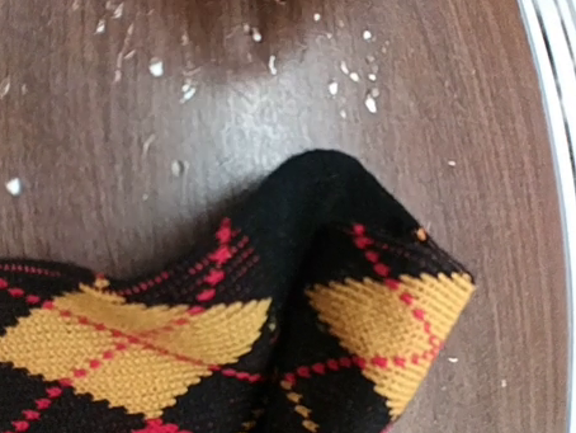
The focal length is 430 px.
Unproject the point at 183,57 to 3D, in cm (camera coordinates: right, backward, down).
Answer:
(-2.5, -9.7, -3.9)

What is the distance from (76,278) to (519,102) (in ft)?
0.562

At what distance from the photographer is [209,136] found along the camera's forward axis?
0.323 feet

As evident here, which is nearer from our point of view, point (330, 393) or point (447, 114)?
point (330, 393)

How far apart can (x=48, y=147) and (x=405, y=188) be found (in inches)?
3.76

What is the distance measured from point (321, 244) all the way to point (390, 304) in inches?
0.83

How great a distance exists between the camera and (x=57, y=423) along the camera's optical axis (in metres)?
0.067

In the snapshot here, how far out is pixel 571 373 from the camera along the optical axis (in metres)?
0.163

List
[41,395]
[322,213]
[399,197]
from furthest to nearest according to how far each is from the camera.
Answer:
1. [399,197]
2. [322,213]
3. [41,395]

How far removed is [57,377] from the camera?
69 millimetres

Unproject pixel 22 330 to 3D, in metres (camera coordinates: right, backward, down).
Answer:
(-0.050, -0.068, 0.020)

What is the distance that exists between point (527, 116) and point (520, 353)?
0.099 m

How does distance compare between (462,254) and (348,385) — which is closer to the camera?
(348,385)

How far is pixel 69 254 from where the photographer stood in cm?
8.2

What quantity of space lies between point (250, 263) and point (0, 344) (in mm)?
52

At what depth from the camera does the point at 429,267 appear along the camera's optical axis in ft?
0.254

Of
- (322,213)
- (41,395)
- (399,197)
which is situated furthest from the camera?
(399,197)

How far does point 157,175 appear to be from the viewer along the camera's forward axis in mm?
92

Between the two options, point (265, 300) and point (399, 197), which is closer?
point (265, 300)

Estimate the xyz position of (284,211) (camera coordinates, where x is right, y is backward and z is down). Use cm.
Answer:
(-0.1, -9.0, -0.1)

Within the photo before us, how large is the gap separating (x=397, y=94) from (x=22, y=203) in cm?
10.7

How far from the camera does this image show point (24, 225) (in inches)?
3.08

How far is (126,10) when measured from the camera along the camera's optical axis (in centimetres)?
9.2
